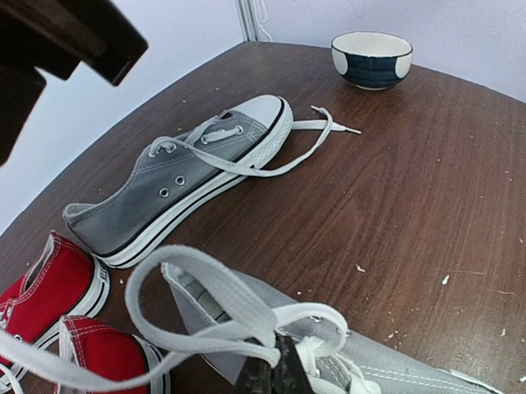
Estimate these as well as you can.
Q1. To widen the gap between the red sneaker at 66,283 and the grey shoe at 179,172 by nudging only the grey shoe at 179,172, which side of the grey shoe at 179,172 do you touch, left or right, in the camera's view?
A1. left

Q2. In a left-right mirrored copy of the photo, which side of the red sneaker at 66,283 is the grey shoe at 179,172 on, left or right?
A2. left

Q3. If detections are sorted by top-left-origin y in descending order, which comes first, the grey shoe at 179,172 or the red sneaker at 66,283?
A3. the red sneaker

